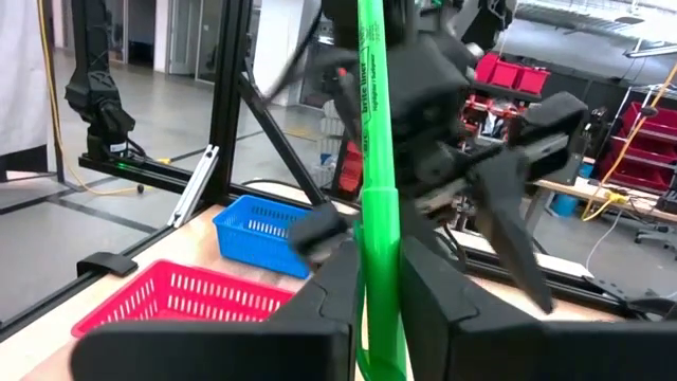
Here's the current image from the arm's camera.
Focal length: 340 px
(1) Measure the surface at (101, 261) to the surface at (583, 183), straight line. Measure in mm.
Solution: 2483mm
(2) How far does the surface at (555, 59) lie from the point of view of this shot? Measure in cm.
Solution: 420.3cm
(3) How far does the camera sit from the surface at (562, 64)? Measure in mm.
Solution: 4190mm
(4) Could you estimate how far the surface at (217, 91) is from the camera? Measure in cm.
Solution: 55.3cm
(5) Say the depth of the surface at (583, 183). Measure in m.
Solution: 2.107m
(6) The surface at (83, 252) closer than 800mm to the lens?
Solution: no
